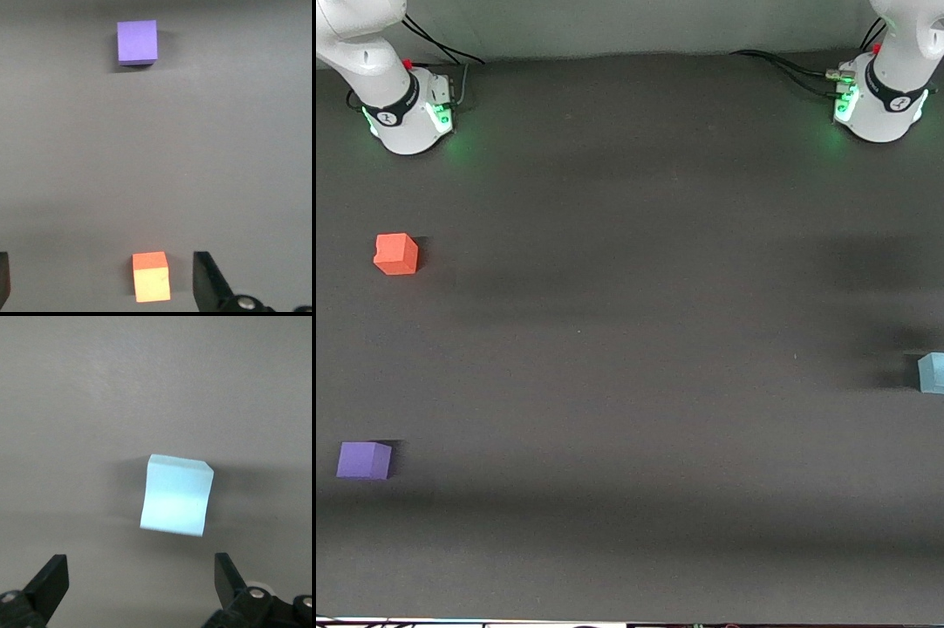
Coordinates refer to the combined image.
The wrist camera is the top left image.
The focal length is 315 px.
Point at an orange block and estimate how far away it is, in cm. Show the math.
Pixel: (151, 276)
Opposite edges: (149, 252), (153, 301)
Apparent size = √((153 - 149)² + (301 - 252)²) = 49 px
True size ≈ 8.5 cm
Distance from the camera = focal length × true size / apparent size = 315 × 8.5 / 49 = 54.6 cm
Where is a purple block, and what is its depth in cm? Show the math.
Pixel: (137, 41)
Opposite edges: (117, 43), (157, 43)
Apparent size = 157 - 117 = 40 px
True size ≈ 6.3 cm
Distance from the camera = focal length × true size / apparent size = 315 × 6.3 / 40 = 49.6 cm
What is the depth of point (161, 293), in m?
0.55
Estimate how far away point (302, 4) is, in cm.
53.6
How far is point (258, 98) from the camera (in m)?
0.56
